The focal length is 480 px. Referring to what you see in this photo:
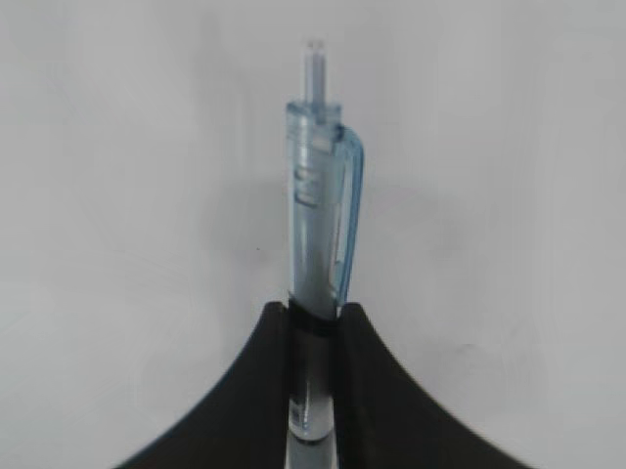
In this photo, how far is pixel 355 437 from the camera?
7.5 centimetres

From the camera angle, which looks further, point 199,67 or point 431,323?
point 431,323

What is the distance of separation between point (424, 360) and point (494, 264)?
0.044 metres

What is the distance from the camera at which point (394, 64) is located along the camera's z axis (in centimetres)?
13.9

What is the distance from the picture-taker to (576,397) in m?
0.181

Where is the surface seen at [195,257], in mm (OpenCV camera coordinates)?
(-40, 14, 161)

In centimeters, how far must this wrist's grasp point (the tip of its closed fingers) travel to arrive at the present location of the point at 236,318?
5.6

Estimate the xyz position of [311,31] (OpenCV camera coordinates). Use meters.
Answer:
(-0.001, -0.052, 0.136)

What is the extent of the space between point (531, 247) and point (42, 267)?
0.537 ft

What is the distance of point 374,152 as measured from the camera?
14.8 cm

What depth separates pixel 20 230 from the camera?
0.521 feet

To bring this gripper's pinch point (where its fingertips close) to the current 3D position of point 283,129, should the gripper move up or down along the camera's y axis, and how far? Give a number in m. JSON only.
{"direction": "up", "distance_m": 0.051}

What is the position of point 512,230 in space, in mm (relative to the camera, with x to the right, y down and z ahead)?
(64, 5, 157)

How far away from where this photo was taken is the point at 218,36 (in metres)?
0.136

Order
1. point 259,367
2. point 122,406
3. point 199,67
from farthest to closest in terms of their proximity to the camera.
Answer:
1. point 122,406
2. point 199,67
3. point 259,367

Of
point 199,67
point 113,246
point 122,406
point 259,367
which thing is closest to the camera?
point 259,367

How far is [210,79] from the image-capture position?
0.461 feet

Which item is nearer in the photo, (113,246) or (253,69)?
(253,69)

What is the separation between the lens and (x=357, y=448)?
7.2 cm

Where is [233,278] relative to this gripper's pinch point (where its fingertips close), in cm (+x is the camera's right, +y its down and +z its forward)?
(-2.7, -0.4, 4.3)

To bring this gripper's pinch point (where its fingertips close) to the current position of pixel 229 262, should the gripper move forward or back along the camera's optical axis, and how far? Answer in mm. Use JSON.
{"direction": "forward", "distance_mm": 41}

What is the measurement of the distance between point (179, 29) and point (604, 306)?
0.164 meters

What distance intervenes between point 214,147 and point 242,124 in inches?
0.44

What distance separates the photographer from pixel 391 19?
0.441 ft

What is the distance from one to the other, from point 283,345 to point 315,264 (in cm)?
1.8

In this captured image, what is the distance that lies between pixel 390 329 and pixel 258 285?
50 millimetres

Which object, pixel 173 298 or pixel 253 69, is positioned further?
pixel 173 298
